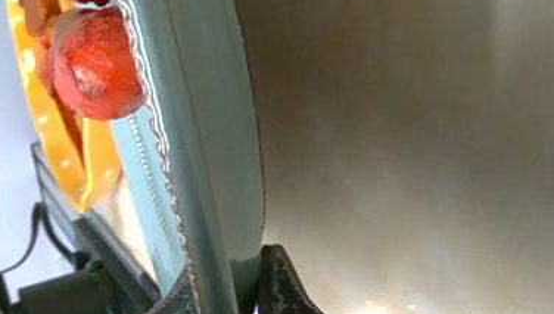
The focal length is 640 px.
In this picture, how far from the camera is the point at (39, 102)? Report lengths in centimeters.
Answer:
45.2 centimeters.
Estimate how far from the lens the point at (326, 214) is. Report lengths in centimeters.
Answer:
18.2 centimeters.
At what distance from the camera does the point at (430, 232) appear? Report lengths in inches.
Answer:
5.7 inches.
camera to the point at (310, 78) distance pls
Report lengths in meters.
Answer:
0.173 meters.
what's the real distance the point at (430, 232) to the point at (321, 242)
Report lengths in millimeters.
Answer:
50 millimeters.
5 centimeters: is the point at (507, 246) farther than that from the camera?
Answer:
Yes.
